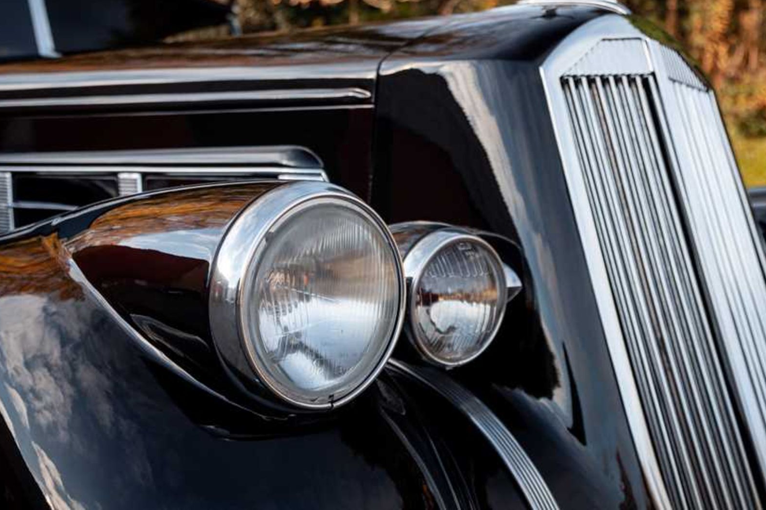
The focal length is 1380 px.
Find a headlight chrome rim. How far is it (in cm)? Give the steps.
Position in the image: (242, 272)
Opposite edges: (270, 397), (295, 183)
Apparent size = sqrt((295 - 270)**2 + (397 - 183)**2) = 215 px
True size ~ 21.5 cm
Depth = focal length * true size / apparent size = 1380 * 21.5 / 215 = 138.0 cm
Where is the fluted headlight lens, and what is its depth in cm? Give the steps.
Position in the image: (310, 298)
Opposite edges: (299, 405), (322, 184)
Apparent size = sqrt((322 - 299)**2 + (405 - 184)**2) = 222 px
True size ~ 23.0 cm
Depth = focal length * true size / apparent size = 1380 * 23.0 / 222 = 143.0 cm
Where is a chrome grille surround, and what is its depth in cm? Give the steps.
Position in the image: (682, 279)
Opposite edges: (597, 19), (757, 505)
Apparent size = sqrt((757 - 597)**2 + (505 - 19)**2) = 512 px
True size ~ 65.2 cm
Depth = focal length * true size / apparent size = 1380 * 65.2 / 512 = 175.7 cm
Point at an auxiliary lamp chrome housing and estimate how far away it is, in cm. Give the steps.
Position in the image: (452, 291)
Opposite edges: (439, 224), (467, 361)
Apparent size = sqrt((467 - 439)**2 + (361 - 224)**2) = 140 px
True size ~ 16.1 cm
Depth = focal length * true size / apparent size = 1380 * 16.1 / 140 = 158.7 cm
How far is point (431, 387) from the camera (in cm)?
160.7
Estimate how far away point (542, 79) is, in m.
1.708
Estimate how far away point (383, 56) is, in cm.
180.6
